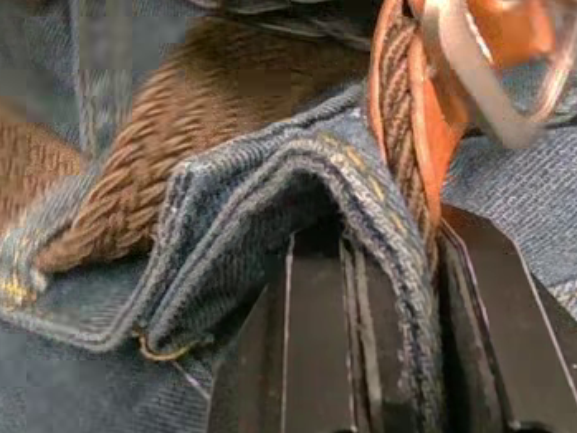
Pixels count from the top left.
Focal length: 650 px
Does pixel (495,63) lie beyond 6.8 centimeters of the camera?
Yes

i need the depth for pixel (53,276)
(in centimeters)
11.9 centimeters

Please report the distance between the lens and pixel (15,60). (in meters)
0.149 meters

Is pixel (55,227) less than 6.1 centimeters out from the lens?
No

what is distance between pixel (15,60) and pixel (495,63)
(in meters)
0.109 meters

